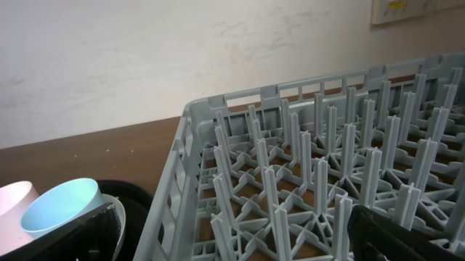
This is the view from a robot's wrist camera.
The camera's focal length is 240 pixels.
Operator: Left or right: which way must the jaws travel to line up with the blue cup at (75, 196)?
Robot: left
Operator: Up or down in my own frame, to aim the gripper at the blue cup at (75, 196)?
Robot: down
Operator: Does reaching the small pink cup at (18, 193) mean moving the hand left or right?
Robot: left
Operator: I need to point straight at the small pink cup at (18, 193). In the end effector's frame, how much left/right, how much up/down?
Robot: 27.3 cm to the left / 12.8 cm down
